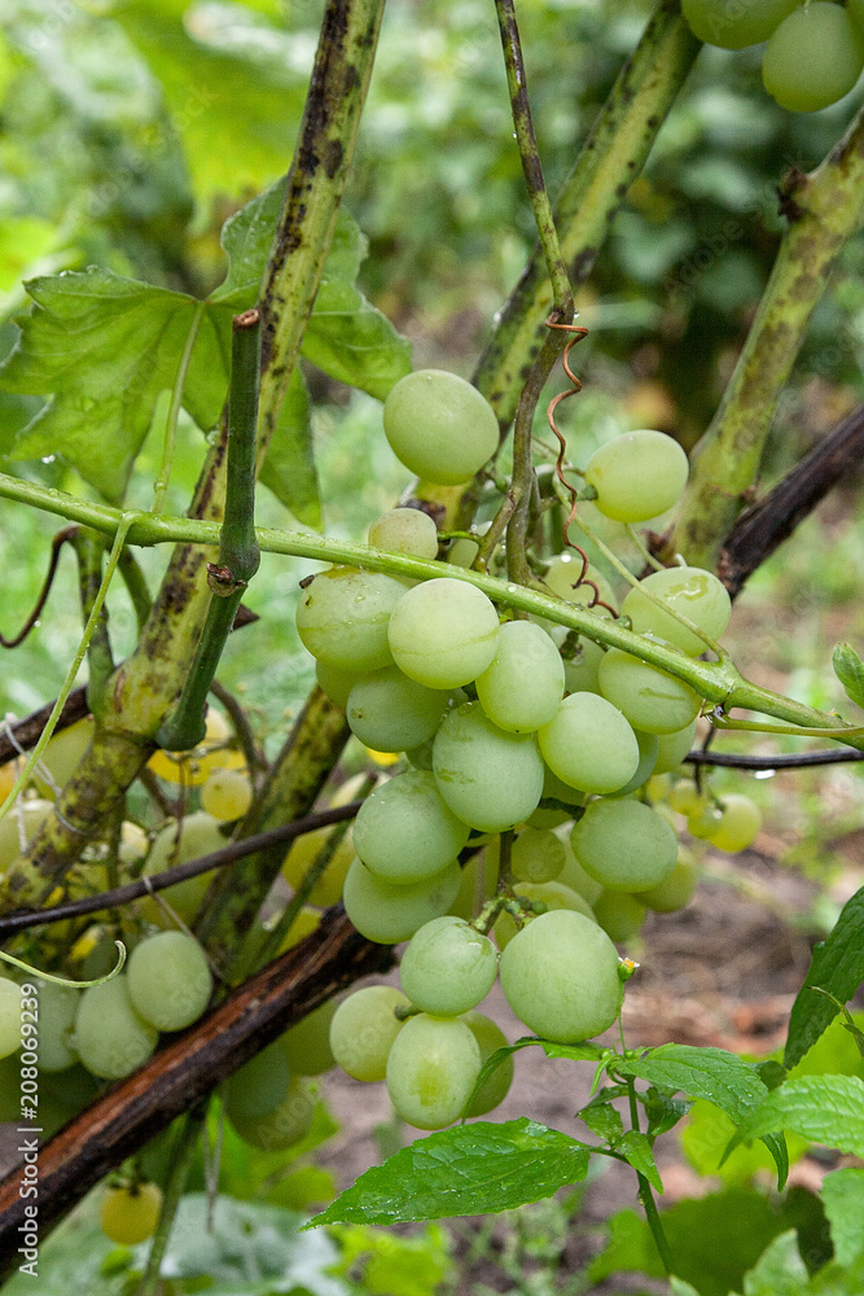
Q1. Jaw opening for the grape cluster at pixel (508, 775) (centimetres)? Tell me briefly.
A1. Roughly 7.5 cm.

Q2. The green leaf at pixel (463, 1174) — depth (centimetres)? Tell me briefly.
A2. Roughly 25.7 cm.

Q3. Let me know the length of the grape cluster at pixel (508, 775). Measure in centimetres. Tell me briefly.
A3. Looks like 13.5 cm.

